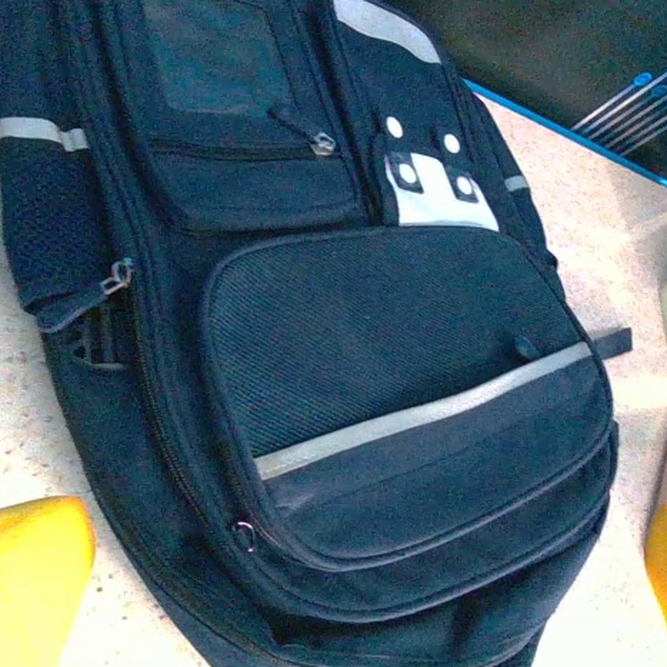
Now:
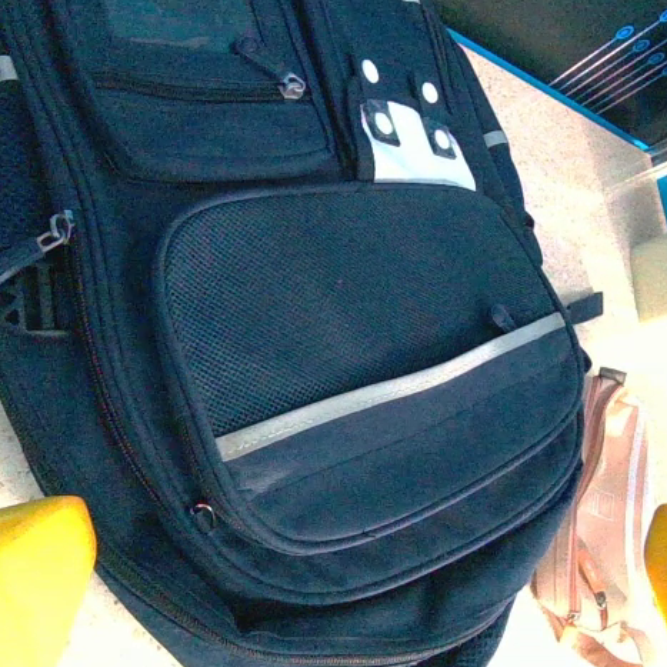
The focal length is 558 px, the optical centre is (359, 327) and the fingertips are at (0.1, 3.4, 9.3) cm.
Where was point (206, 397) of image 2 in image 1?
[246, 421]
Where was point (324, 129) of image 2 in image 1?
[352, 180]
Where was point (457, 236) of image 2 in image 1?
[480, 273]
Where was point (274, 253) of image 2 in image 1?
[307, 292]
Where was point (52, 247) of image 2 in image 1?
[113, 290]
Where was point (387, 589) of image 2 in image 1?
[419, 609]
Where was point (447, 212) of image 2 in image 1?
[470, 251]
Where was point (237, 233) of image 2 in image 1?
[274, 275]
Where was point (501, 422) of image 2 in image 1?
[530, 447]
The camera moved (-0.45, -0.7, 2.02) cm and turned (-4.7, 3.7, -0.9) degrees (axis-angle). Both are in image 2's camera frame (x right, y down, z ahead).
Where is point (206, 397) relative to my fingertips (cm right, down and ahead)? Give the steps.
Match in image 1: (246, 421)
Lens distortion: small
With the camera's turn undone = (246, 421) rotated by (4.7, -3.7, 0.9) degrees = (208, 373)
Parallax in y = 373 - 397 = -24 px
Pixels from centre = 373 - 327 = 46 px
Depth = (focal length * move down - pixels from centre * move ahead) / parallax = (558 * (-0.7) - 46 * 2.02) / (-24) = (-390.6 - 92.92) / (-24) = -483.52 / (-24) = 20.1 cm
Right of the camera = (x - centre x) * depth / focal length = (206 - 359) * 20.1 / 558 = -5.5 cm
Down from the camera = (y - centre y) * depth / focal length = (397 - 327) * 20.1 / 558 = 2.5 cm
From the fingertips = (right, down, depth) - fingertips = (-5.5, 2.5, 20.1) - (0.1, 3.4, 9.3) = (-5.6, -0.9, 10.8) cm
Would closing now pinch that exact spot? no
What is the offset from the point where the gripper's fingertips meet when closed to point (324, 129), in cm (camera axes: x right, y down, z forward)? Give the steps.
Match in image 1: (352, 180)
Lens distortion: small
With the camera's turn undone = (352, 180) rotated by (4.7, -3.7, 0.9) degrees = (318, 129)
Parallax in x = 318 - 324 = -6 px, too small to triangulate
Depth by eye ≈ 28.9 cm
Right of the camera = (x - centre x) * depth / focal length = (324 - 359) * 28.9 / 558 = -1.8 cm
Down from the camera = (y - centre y) * depth / focal length = (129 - 327) * 28.9 / 558 = -10.3 cm
From the fingertips = (right, down, depth) - fingertips = (-1.8, -10.3, 28.9) - (0.1, 3.4, 9.3) = (-1.9, -13.7, 19.6) cm
Would closing now pinch that exact spot? no
